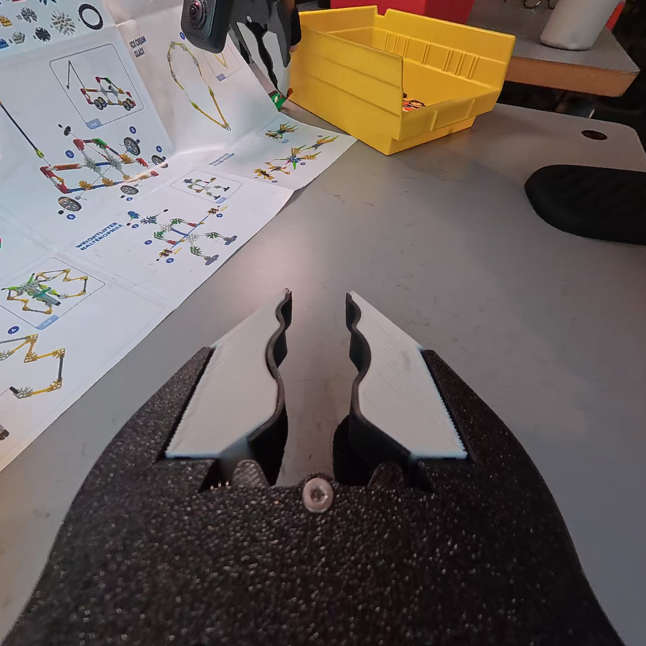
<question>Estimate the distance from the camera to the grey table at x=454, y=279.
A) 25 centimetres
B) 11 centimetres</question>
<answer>A) 25 centimetres</answer>
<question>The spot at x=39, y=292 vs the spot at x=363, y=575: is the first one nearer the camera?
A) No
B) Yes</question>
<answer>A) No</answer>
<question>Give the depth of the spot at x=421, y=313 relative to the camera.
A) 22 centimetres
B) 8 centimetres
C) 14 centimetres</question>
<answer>A) 22 centimetres</answer>
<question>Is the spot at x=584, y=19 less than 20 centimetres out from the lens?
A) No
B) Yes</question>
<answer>A) No</answer>
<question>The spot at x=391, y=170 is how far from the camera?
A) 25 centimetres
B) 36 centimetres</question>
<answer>B) 36 centimetres</answer>
